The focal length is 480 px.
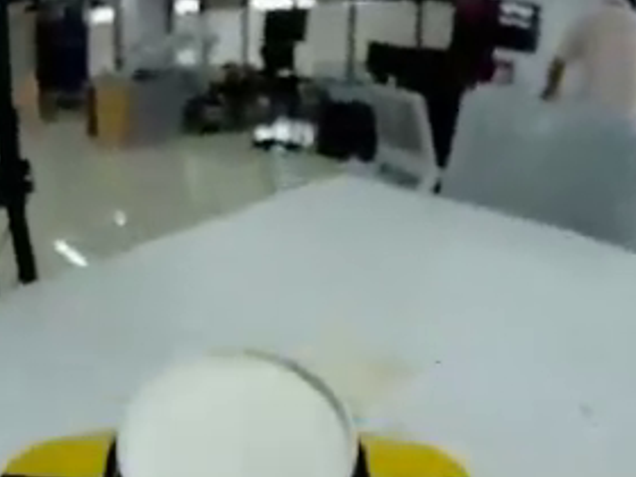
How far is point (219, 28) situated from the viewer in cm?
569.6

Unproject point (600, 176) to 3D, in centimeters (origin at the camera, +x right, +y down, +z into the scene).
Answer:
(62.7, -12.8, 92.4)

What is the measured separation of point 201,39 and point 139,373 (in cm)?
587.7

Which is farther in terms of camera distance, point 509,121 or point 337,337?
point 509,121

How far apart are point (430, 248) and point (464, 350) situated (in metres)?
0.311

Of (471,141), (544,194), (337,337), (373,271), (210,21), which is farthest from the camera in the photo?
(210,21)

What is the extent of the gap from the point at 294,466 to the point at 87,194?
409.3 cm

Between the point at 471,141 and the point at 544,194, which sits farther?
the point at 471,141

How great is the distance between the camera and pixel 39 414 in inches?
15.29

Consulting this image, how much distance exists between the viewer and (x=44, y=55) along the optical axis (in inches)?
204.10

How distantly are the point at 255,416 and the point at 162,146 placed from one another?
5499 mm

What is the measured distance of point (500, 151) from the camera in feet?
3.475

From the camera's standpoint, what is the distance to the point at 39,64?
17.079 feet

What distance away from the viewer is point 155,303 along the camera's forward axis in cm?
61.3

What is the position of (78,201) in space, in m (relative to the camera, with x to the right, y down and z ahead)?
(-1.895, -0.298, 3.505)

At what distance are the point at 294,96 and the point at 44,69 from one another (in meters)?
3.279

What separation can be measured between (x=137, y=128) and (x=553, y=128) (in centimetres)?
496.4

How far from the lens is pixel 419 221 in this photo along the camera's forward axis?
97.5 cm

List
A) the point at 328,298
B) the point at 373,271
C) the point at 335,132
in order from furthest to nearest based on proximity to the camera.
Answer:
the point at 335,132 → the point at 373,271 → the point at 328,298

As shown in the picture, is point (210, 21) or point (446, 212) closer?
point (446, 212)

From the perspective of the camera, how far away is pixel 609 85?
192.8cm

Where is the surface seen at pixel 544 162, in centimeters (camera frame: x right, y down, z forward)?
(51.6, -16.4, 99.9)

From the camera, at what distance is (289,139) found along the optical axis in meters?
5.381
